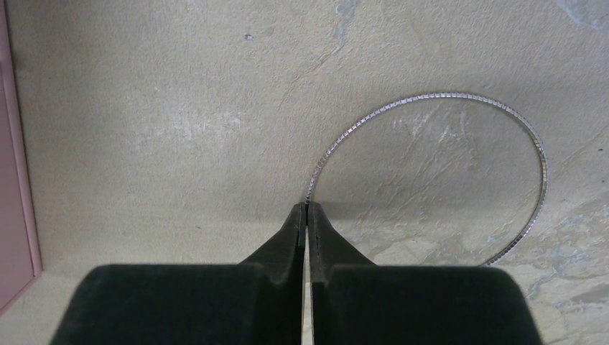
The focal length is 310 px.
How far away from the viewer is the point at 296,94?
0.12m

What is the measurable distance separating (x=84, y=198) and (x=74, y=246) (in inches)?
1.41

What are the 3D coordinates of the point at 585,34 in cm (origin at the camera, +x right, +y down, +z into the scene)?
(10.0, -5.2, 11.2)

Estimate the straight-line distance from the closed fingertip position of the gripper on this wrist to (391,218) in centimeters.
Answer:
4.2

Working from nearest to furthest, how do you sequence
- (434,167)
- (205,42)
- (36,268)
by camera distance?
(205,42) < (434,167) < (36,268)

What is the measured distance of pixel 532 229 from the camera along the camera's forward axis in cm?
15.6

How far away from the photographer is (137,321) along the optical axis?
3.0 cm

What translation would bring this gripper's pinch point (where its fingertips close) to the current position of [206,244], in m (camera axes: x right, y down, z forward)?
(-0.053, 0.020, 0.014)

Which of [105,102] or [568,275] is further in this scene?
[568,275]

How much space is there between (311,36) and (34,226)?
16.6 cm

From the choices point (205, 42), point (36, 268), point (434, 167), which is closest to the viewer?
point (205, 42)

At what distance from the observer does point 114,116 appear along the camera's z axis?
0.13 metres

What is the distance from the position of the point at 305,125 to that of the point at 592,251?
0.545ft

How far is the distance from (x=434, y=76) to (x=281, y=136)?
65mm

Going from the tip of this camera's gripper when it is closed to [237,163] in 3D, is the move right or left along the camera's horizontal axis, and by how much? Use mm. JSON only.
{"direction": "left", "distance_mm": 31}

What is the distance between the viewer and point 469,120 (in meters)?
0.13

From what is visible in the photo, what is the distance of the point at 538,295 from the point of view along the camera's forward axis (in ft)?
0.59

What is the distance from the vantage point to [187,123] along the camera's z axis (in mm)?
131

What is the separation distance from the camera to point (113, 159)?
140mm

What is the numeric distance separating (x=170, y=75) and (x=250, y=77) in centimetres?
3.1

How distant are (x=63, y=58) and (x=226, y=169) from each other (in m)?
0.07

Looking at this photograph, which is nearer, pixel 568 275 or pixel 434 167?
pixel 434 167

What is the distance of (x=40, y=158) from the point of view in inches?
5.50

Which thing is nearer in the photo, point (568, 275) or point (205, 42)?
point (205, 42)

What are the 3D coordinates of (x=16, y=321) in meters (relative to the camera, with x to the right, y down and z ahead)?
(-0.189, 0.092, 0.199)

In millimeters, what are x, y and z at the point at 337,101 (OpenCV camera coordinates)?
(11, -31, 126)

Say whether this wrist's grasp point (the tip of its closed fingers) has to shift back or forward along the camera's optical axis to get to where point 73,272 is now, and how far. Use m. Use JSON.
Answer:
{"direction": "forward", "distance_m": 0.026}
